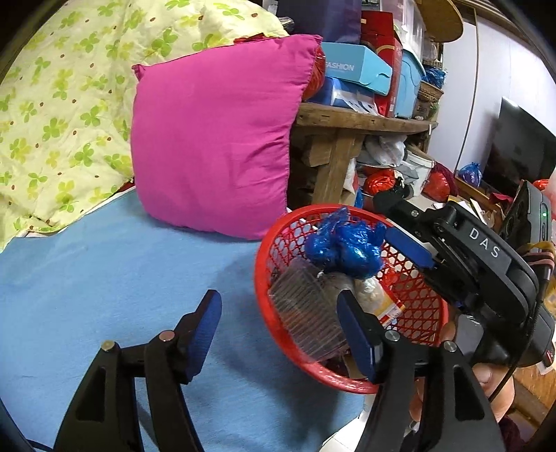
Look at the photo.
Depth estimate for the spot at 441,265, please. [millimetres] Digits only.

154

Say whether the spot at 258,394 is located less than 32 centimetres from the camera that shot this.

yep

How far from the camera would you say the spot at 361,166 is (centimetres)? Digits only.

112.3

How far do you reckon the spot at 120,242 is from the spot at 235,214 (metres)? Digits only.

0.299

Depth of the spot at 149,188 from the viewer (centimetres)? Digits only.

37.2

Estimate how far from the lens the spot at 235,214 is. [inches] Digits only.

13.7

